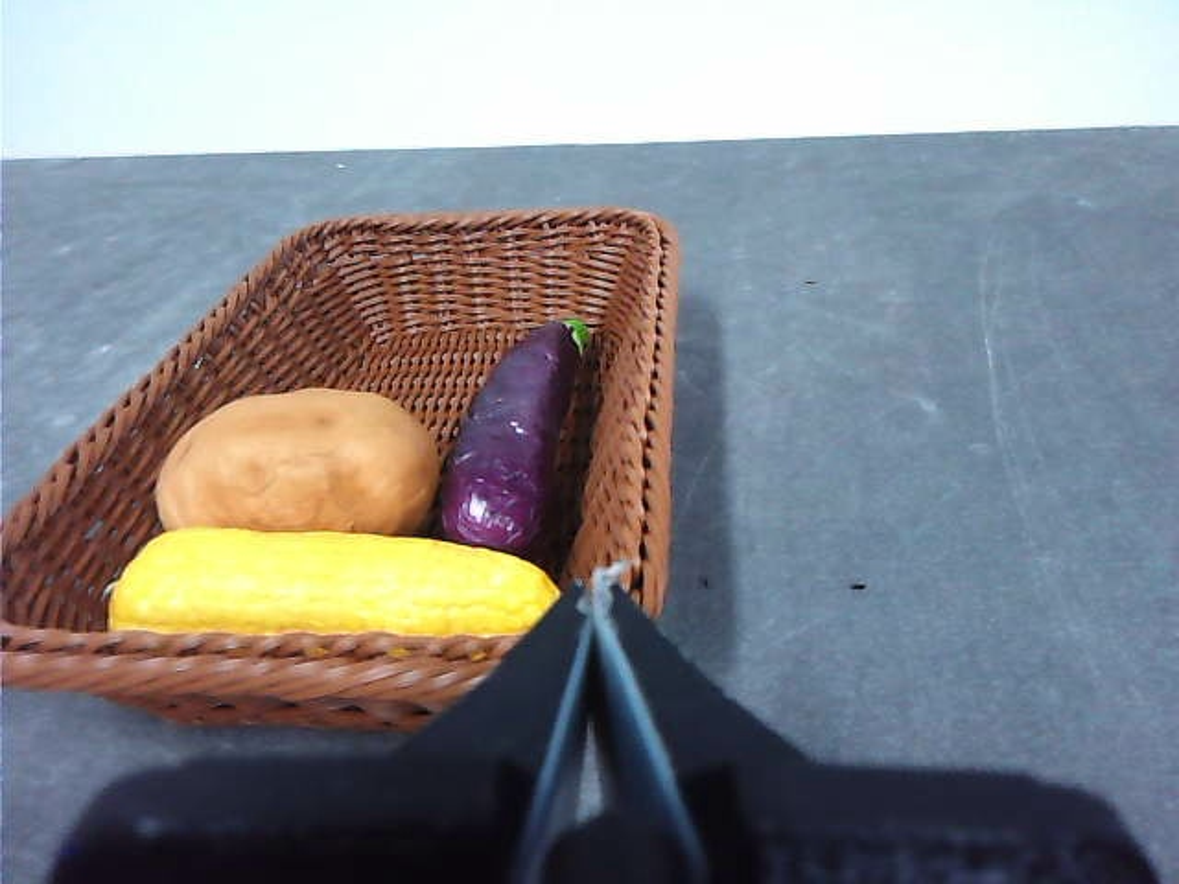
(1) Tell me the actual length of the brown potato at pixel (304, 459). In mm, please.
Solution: roughly 85 millimeters
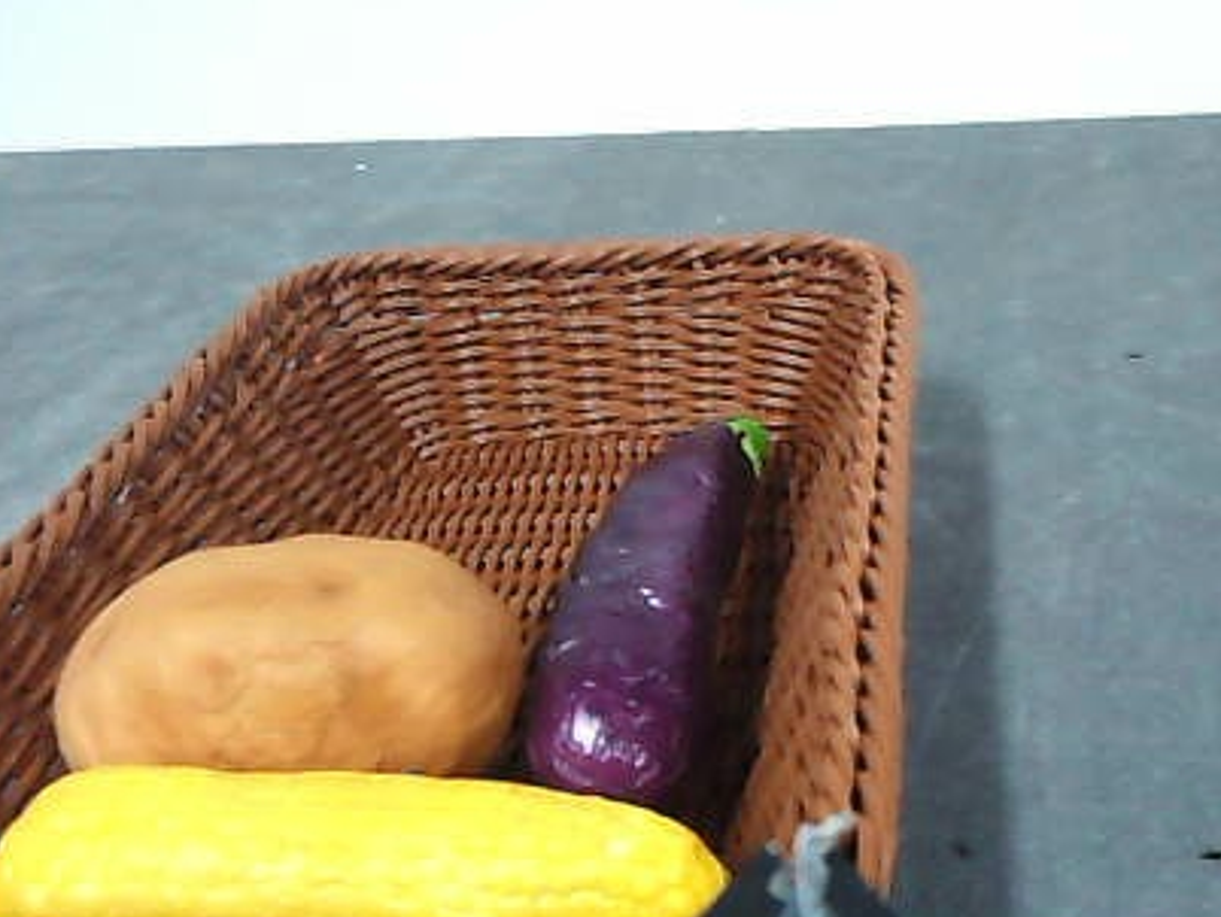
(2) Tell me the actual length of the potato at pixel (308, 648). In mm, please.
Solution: roughly 85 millimeters
